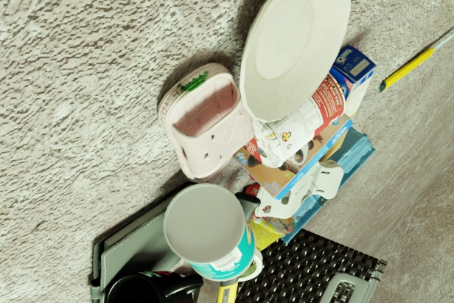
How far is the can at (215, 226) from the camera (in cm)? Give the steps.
Edge pixels: (210, 183), (210, 280)
Real size across the line of sight ≈ 12.6 cm
Size in the image = 280 − 183 = 97 px
Focal length ≈ 680 px
Depth = focal length × real size / size in the image = 680 × 12.6 / 97 = 88.3 cm
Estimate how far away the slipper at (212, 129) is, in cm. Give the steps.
Edge pixels: (185, 76), (226, 165)
Real size across the line of sight ≈ 11.2 cm
Size in the image = √((226 − 185)² + (165 − 76)²) = 98 px
Depth = focal length × real size / size in the image = 680 × 11.2 / 98 = 77.7 cm
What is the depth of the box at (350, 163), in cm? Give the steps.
Edge pixels: (364, 134), (288, 243)
Real size across the line of sight ≈ 23.2 cm
Size in the image = √((364 − 288)² + (243 − 134)²) = 133 px
Depth = focal length × real size / size in the image = 680 × 23.2 / 133 = 118.6 cm
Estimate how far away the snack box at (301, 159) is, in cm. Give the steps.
Edge pixels: (266, 191), (345, 115)
Real size across the line of sight ≈ 15.2 cm
Size in the image = √((345 − 266)² + (191 − 115)²) = 110 px
Depth = focal length × real size / size in the image = 680 × 15.2 / 110 = 94.0 cm
